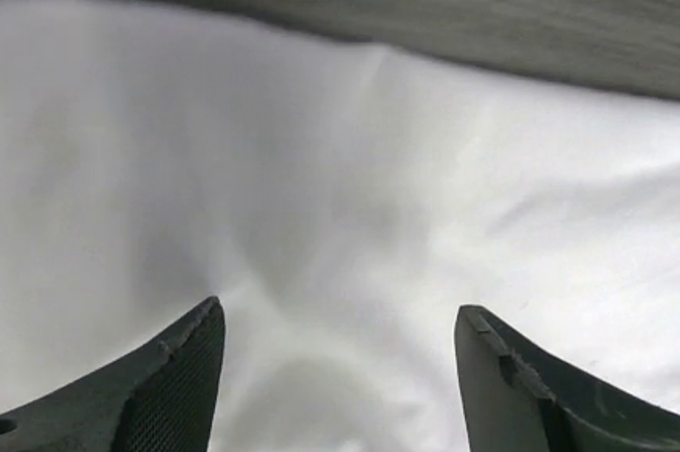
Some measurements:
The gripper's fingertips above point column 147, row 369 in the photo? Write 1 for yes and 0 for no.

1

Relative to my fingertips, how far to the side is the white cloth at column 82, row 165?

Left: 5.7 centimeters

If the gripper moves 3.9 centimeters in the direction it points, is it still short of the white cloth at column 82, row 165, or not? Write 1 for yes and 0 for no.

0

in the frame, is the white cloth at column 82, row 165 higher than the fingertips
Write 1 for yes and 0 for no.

1

